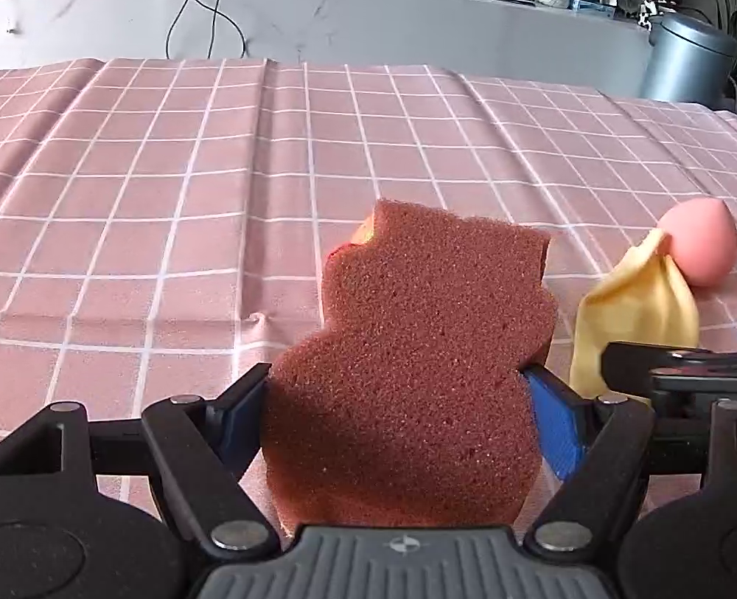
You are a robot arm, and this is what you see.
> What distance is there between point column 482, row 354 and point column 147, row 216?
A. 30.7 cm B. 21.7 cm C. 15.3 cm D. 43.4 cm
B
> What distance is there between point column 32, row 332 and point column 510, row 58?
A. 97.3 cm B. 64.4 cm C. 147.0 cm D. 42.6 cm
C
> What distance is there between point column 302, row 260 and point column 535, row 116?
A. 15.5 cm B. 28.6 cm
B
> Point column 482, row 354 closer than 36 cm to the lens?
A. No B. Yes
B
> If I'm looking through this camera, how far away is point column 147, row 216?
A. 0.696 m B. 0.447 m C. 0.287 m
C
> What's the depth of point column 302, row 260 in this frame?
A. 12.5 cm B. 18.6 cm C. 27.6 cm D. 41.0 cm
C
